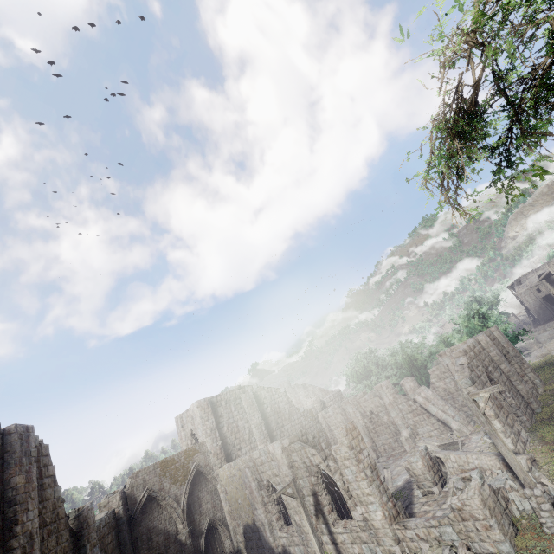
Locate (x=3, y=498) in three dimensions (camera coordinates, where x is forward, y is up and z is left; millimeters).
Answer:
(10609, -8471, 10460)

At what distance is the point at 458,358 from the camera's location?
62.0ft

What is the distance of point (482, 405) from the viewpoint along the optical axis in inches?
447

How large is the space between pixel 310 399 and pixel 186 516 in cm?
1784

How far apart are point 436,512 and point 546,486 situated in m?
5.13

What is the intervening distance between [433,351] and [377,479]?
24.5 metres

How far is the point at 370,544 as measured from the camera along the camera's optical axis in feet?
45.2

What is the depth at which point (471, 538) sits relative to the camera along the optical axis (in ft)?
34.4

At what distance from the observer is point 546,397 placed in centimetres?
2062

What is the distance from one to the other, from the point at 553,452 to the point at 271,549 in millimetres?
17849

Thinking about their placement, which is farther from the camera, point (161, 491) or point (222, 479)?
point (222, 479)

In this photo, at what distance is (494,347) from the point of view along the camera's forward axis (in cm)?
2198

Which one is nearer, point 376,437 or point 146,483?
point 146,483

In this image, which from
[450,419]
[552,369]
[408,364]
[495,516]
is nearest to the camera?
[495,516]

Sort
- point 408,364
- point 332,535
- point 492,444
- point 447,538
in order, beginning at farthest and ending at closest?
point 408,364 → point 492,444 → point 332,535 → point 447,538

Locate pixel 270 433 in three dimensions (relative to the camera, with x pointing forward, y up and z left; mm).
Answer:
(28969, -16340, 679)

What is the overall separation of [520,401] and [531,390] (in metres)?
3.90

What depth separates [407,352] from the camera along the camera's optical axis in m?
36.0

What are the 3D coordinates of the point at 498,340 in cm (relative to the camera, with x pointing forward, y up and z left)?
(2478, -569, -1979)

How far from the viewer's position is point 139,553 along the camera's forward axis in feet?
59.6

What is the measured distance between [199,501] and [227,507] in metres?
2.45

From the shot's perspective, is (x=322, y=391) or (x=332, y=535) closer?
(x=332, y=535)

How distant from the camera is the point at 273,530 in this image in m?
18.9
